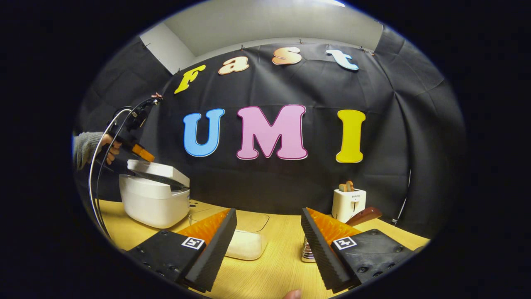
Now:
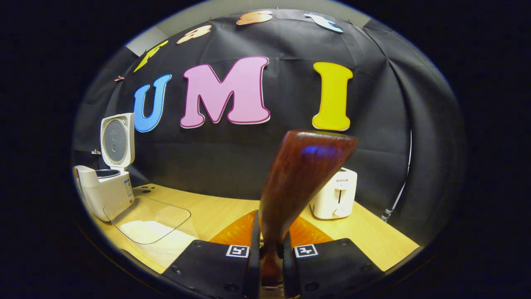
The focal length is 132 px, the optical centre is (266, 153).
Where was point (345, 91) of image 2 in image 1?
[359, 132]
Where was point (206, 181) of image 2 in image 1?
[253, 200]
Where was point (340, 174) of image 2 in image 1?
[354, 192]
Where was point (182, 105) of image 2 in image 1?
[237, 139]
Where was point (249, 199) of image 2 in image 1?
[285, 214]
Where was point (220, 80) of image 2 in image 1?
[270, 124]
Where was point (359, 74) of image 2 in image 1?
[370, 115]
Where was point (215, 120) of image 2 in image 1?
[267, 155]
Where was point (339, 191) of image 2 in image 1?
[354, 203]
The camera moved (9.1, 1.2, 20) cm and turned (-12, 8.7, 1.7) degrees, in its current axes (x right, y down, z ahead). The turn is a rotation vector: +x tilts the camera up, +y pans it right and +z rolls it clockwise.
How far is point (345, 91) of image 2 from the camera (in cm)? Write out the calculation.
In image 1: (359, 132)
Lens distortion: too large to triangulate
Depth ≈ 40.1 cm
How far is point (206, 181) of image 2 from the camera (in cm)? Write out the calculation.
In image 1: (253, 200)
Lens distortion: too large to triangulate
Depth ≈ 54.7 cm
